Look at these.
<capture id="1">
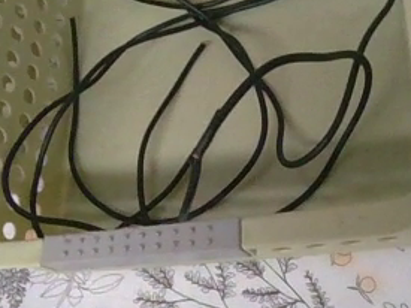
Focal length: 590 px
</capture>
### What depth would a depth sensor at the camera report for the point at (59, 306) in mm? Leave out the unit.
307

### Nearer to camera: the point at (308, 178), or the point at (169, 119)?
point at (308, 178)

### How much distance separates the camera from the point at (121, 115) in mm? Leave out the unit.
329

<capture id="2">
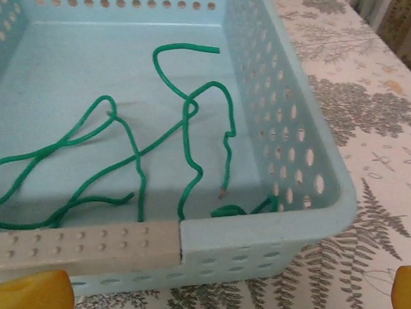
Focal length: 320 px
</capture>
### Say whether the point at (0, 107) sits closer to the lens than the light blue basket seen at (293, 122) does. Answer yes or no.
no

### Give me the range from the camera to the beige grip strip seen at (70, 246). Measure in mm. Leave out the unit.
98

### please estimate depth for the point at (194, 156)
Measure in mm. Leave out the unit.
228

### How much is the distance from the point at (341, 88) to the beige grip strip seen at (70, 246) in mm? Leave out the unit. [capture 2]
271

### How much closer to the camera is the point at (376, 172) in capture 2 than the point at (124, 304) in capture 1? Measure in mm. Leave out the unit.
65

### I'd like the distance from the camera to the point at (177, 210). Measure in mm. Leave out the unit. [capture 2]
199

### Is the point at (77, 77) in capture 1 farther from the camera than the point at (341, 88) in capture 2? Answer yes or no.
yes

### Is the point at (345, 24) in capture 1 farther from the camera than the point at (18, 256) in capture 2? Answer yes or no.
yes

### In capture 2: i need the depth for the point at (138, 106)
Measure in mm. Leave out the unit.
257

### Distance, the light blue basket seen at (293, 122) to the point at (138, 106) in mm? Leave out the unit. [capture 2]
138

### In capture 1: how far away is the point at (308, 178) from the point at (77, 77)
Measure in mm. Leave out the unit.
157

